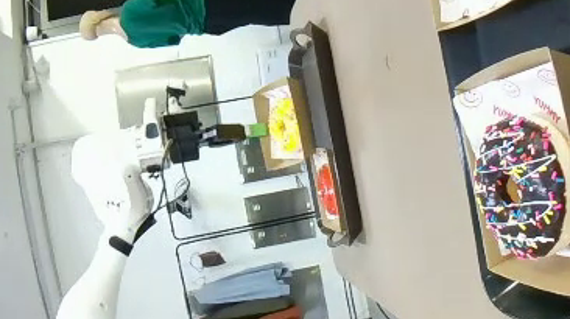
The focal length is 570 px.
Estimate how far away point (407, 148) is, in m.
0.647
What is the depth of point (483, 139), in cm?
38.2
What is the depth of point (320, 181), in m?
1.022
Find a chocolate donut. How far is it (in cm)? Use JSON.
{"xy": [520, 184], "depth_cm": 34.0}
